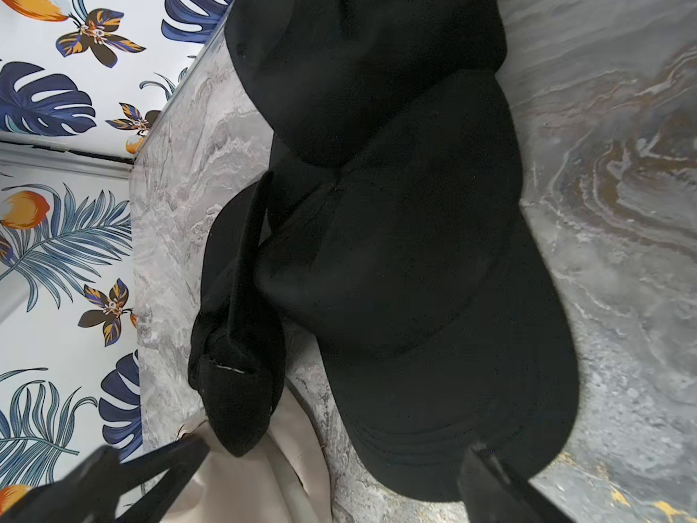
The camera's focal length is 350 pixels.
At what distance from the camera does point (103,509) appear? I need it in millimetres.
Estimated at 78 mm.

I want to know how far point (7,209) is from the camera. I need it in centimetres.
Its depth is about 57.4 cm.

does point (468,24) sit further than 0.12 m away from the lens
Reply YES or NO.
YES

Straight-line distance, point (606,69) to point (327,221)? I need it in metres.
0.152 m or so.

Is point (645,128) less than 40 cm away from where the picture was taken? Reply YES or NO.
YES

